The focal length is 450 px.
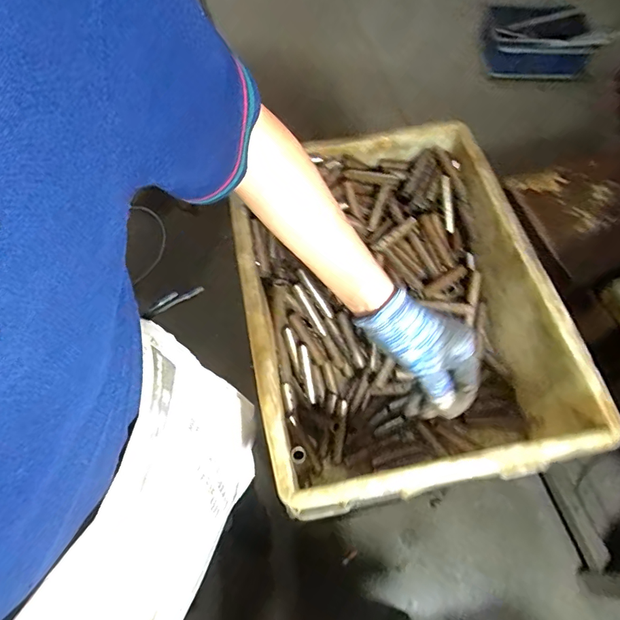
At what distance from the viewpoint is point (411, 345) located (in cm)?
37.7

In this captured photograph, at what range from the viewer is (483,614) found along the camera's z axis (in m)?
1.02

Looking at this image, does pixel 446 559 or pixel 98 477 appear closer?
pixel 98 477

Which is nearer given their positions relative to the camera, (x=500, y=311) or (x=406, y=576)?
(x=500, y=311)

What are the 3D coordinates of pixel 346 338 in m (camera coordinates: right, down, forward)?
(0.050, 0.040, 0.615)

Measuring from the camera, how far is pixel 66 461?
212 mm

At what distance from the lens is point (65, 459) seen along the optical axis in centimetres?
21.0

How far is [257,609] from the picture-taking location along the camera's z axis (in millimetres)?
1061

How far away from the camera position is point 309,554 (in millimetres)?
1138

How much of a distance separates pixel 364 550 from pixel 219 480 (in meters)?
0.83

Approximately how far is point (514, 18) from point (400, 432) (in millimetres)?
2445

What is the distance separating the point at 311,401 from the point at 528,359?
0.29 metres

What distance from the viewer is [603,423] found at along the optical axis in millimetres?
443

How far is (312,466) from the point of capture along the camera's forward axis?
576mm

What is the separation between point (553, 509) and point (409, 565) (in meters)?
0.40

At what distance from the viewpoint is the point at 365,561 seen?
3.696 feet

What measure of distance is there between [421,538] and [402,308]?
98.7 cm

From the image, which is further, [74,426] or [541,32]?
[541,32]

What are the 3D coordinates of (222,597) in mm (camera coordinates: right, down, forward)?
(-208, 684, 1066)

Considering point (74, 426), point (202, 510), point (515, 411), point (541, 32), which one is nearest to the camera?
point (74, 426)

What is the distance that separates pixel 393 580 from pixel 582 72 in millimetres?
2349

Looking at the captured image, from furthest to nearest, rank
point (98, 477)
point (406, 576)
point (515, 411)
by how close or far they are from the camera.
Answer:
point (406, 576) > point (515, 411) > point (98, 477)

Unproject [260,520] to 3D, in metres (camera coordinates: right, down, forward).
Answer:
(-0.129, 0.551, 1.176)
